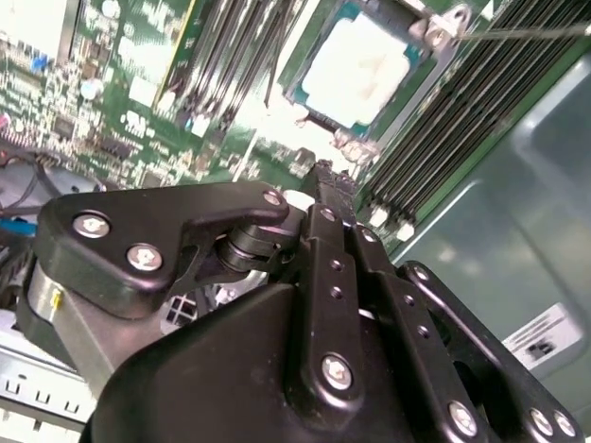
Q1. If you measured straight from the seated cpu located at column 357, row 69 to pixel column 519, row 100 with a ruler, what would you get? Round it.
A1. 3 inches.

Q2. Out of pixel column 364, row 342 and the seated cpu located at column 357, row 69, which one is the farther away?
A2. The seated cpu located at column 357, row 69.

Q3. From where the camera sits, does pixel column 248, row 189 lie nearer than pixel column 67, row 270? Reply YES or NO.
A3. NO.

Q4. From this vantage point, how far off is pixel column 86, row 74? Round it.
A4. 8 inches.

Q5. Where along the depth axis is pixel column 152, row 236, counting from the camera? Round it.
A5. 3 inches.

Q6. Please report the distance between the lens and pixel column 519, row 100. Round it.
A6. 8 inches.

Q7. i need the depth for pixel column 106, row 238
Round it.
A7. 3 inches.

